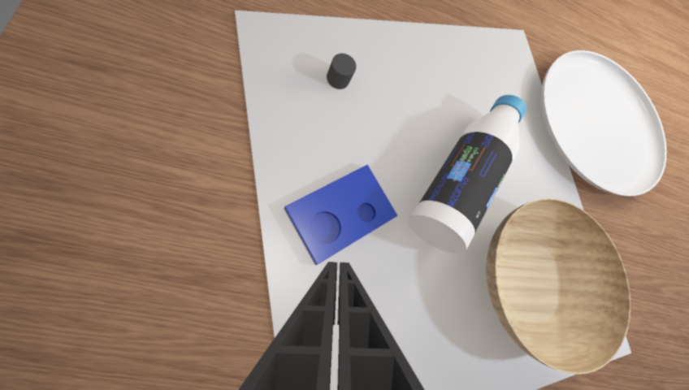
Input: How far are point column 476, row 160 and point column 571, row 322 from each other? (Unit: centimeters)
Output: around 18.2 cm
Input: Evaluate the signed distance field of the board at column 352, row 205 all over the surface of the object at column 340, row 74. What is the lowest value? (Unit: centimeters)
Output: around 7.8 cm
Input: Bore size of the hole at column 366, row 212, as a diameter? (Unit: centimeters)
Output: around 1.6 cm
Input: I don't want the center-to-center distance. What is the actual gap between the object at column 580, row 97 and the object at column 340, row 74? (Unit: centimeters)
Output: around 21.9 cm
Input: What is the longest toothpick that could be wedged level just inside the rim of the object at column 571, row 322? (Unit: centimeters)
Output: around 14.1 cm
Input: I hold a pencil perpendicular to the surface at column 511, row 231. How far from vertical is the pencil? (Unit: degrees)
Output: around 28°
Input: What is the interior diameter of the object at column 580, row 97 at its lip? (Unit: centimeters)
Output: around 18.0 cm
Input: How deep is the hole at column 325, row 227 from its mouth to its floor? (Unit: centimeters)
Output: around 0.5 cm
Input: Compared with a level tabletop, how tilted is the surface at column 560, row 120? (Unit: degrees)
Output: around 0°
